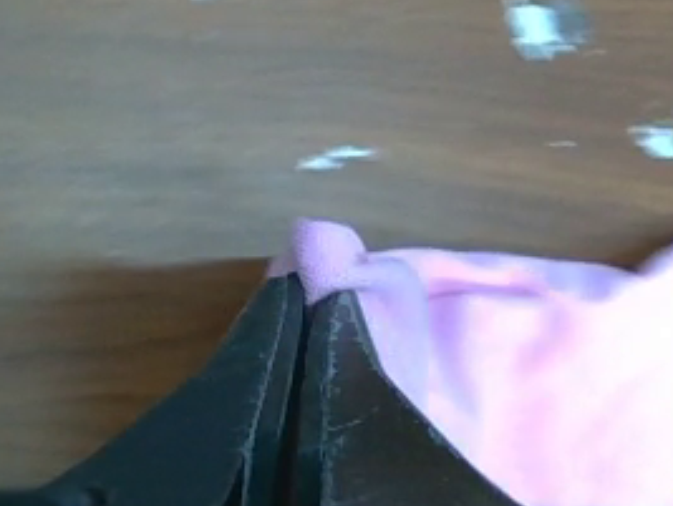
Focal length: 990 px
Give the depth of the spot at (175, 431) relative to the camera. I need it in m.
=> 0.092
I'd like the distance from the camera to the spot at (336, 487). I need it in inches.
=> 3.1
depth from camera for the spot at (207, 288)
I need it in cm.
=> 29.5
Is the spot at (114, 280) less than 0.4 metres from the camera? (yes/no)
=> Yes
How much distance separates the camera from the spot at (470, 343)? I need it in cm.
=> 31.3
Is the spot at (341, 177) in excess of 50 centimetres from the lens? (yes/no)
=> No
